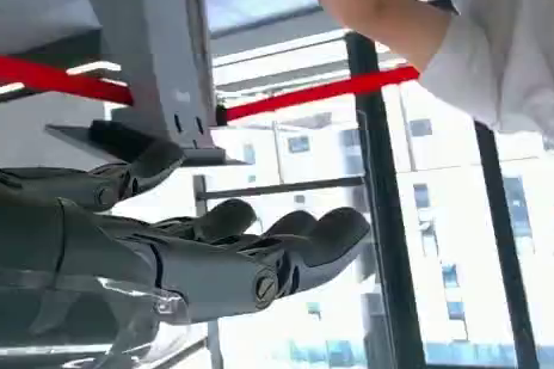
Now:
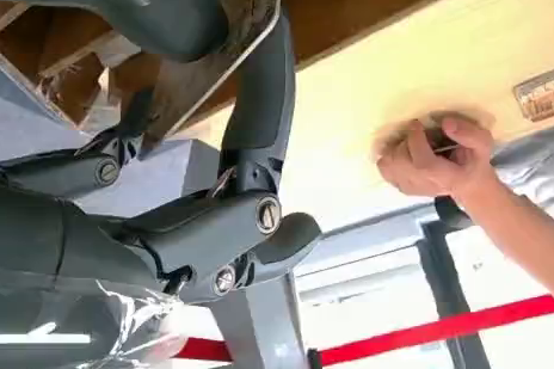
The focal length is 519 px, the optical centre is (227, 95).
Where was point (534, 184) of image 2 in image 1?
out of view
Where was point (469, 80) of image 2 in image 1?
out of view
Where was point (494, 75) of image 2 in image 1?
out of view
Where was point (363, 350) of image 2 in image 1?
[265, 107]
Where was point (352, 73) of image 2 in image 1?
out of view
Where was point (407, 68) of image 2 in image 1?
out of view
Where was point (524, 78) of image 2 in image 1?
out of view
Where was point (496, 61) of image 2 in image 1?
out of view
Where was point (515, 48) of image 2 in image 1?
out of view
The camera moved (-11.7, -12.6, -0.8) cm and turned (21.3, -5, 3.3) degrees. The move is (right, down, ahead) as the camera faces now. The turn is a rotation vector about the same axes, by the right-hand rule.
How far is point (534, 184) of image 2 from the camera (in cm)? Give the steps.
Same point in image 1: out of view, so can't triangulate
Depth by eye ≈ 84.9 cm
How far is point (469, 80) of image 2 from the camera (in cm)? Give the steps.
Same point in image 1: out of view, so can't triangulate
Depth by eye ≈ 46.2 cm
